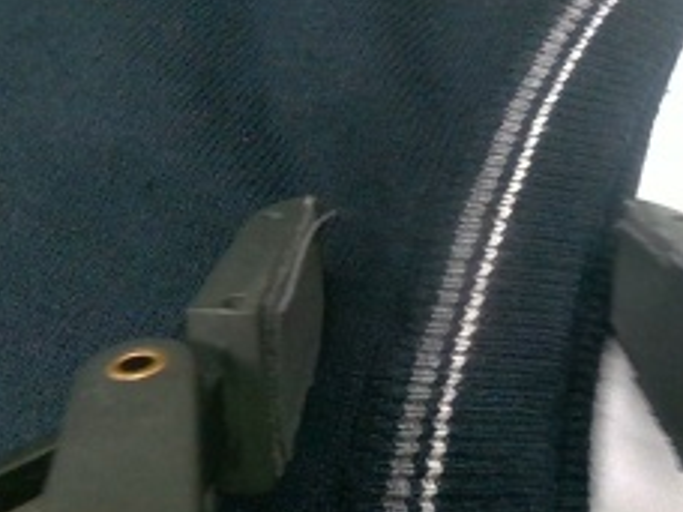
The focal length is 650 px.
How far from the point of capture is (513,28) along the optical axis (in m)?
0.114

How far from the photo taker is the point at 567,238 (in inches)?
3.55

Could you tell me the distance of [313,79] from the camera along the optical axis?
116 millimetres

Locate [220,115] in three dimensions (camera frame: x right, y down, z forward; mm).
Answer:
(-20, -24, 112)

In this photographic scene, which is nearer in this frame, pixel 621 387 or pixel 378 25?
pixel 621 387

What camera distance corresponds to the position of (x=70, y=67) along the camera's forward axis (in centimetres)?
12.5

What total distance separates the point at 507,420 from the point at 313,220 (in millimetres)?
38

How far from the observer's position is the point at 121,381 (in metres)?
0.068

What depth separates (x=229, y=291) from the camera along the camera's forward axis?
0.078 metres

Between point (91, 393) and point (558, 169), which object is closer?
point (91, 393)

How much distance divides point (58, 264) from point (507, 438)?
69 mm

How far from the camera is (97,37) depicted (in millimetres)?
129

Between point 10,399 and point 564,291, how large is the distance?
0.254 feet

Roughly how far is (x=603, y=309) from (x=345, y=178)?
4.3 cm

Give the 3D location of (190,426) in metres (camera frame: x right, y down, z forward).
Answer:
(-0.014, 0.016, 0.062)

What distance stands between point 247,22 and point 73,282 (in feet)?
0.196

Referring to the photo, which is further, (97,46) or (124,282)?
(97,46)

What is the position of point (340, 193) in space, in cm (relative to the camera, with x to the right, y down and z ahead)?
(0.0, -1.0, 10.1)

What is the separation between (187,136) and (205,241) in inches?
0.81

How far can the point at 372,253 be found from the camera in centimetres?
9.6

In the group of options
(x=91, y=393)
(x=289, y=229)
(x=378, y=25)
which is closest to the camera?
(x=91, y=393)

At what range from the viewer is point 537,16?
4.54 inches

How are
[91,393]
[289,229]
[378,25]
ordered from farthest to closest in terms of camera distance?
1. [378,25]
2. [289,229]
3. [91,393]
